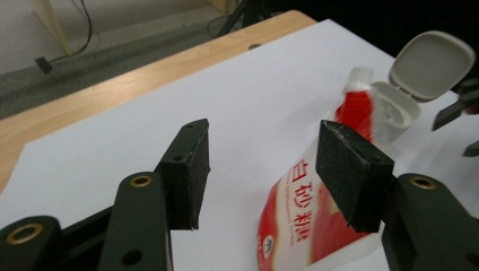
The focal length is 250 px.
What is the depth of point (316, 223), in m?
0.169
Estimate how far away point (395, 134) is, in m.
0.303
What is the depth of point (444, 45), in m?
0.289
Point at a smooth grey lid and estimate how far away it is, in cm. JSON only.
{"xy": [436, 58], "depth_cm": 30.0}
